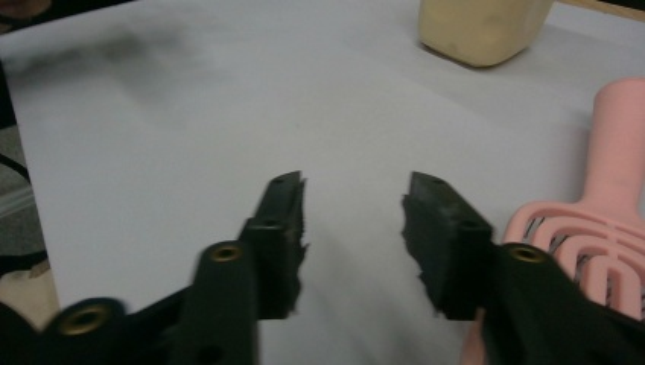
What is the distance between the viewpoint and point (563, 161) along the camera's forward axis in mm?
196

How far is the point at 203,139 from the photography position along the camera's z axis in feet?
0.74

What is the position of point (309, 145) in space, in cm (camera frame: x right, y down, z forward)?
(-0.8, -2.4, 21.6)

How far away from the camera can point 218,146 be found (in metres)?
0.22

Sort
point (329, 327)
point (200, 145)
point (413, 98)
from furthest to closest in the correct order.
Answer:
point (413, 98), point (200, 145), point (329, 327)

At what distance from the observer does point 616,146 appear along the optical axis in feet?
0.53

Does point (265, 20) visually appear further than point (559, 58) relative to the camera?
Yes

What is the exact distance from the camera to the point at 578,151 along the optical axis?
20.1 cm

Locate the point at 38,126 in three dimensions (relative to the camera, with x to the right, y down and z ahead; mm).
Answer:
(-211, -41, 244)

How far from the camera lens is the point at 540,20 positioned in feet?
0.87

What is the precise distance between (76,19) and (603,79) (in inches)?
21.30

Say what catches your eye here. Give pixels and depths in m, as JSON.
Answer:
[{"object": "brush", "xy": [601, 228], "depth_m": 0.133}]

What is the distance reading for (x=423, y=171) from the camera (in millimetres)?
196

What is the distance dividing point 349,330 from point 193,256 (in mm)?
84

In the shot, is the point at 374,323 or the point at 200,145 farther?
the point at 200,145

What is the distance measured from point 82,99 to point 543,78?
0.37 metres

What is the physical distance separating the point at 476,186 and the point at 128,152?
22.0 cm

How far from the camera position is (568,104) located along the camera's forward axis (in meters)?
0.23
